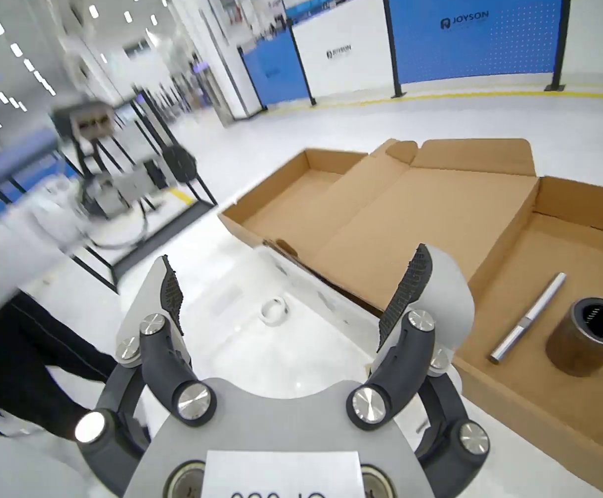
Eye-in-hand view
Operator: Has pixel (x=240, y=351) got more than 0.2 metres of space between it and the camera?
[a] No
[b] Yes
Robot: [b] Yes
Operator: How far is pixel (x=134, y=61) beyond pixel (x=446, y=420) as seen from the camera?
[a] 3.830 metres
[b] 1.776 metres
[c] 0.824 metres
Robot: [a] 3.830 metres
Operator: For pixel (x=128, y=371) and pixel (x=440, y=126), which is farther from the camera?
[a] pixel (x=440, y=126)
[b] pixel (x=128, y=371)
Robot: [a] pixel (x=440, y=126)
